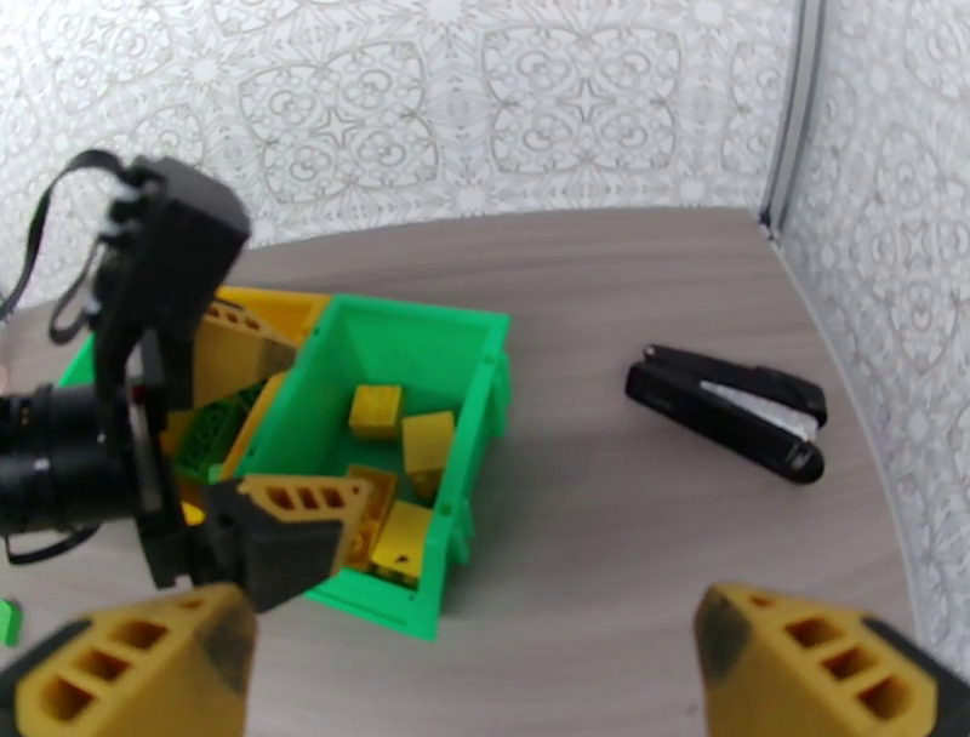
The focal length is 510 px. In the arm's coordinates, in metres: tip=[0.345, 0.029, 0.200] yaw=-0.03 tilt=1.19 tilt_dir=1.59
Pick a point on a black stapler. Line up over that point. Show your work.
Black stapler: pixel (726, 412)
Going straight down, the gripper lands at: (528, 690)
Gap right in the picture ≈ 0.137 m
Gap up in the picture ≈ 0.152 m
Picture right, in the arm's axes = (cos(yaw), sin(yaw)) = (cos(-0.03), sin(-0.03)) = (1.000, -0.030)
Picture up, in the arm's axes = (-sin(yaw), cos(yaw)) = (0.030, 1.000)
Move = gap right × picture right + gap up × picture up = 0.137 × (1.000, -0.030) + 0.152 × (0.030, 1.000) = (0.142, 0.148) m
Goal = tip + move = (0.345, 0.029) + (0.142, 0.148) = (0.487, 0.177) m
Length of the move = √(0.142² + 0.148²) = 0.205 m
Lined up already (within 0.02 m)? 0.205 ≥ 0.02, so no
